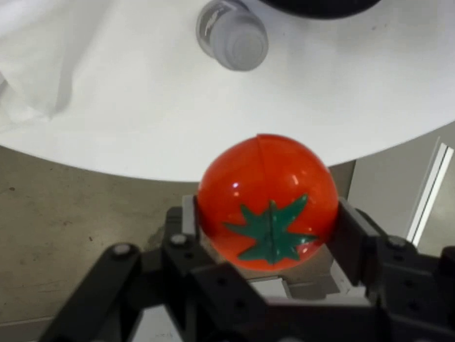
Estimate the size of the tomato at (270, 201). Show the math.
Actual size ~ 5.6 cm
Opposite edges: (209, 238), (327, 169)
Apparent size = sqrt((327 - 209)**2 + (238 - 169)**2) = 137 px
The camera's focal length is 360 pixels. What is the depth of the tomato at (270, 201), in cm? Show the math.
Distance from the camera = focal length * actual size / apparent size = 360 * 5.6 / 137 = 14.7 cm
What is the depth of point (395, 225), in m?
1.16
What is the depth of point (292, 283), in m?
1.65
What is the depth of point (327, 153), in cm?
36.8
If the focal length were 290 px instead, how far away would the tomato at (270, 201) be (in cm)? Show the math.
Distance from the camera = focal length * actual size / apparent size = 290 * 5.6 / 137 = 11.9 cm
